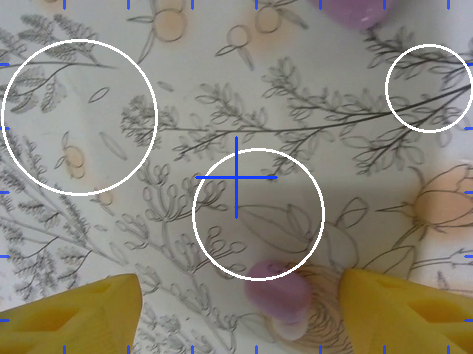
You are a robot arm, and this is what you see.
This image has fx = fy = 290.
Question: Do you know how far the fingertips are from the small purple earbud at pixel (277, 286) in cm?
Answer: The small purple earbud at pixel (277, 286) sits 1.1 cm from the gripper's fingertips.

